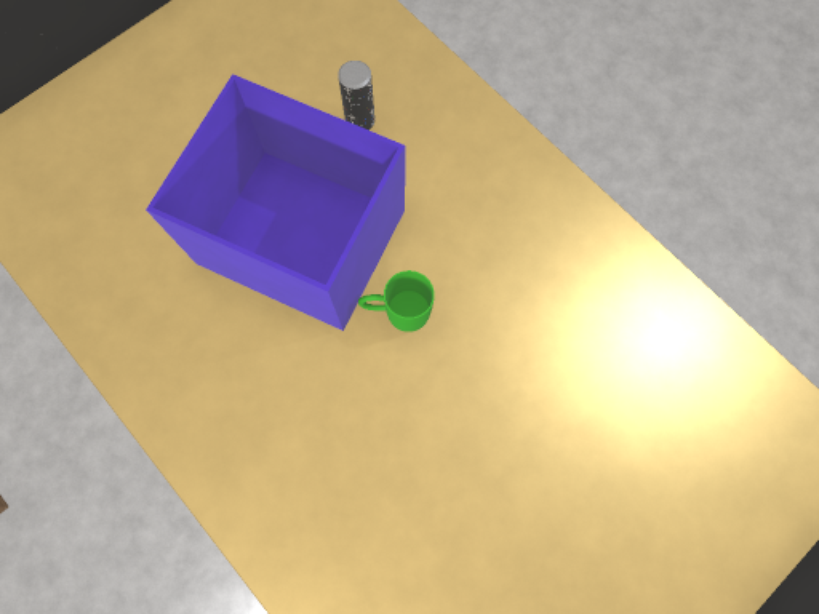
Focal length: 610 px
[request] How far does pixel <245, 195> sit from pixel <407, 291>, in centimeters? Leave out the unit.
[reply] 32.5
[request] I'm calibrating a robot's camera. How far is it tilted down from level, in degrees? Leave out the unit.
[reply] 74
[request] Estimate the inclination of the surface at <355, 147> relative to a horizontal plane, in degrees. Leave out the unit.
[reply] 90
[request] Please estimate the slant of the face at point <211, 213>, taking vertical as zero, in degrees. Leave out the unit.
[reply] 0
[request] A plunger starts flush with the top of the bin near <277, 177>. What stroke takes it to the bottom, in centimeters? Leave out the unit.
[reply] 20.1
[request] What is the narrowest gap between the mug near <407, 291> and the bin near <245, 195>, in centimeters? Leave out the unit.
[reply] 0.9
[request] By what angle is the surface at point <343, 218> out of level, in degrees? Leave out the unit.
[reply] 0
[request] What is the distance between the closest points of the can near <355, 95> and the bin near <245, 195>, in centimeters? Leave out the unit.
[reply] 9.8
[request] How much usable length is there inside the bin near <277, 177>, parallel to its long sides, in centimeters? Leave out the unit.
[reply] 26.0
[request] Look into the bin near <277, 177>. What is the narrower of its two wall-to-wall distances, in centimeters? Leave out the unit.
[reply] 22.2
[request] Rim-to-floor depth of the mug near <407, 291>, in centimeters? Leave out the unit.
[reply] 8.5
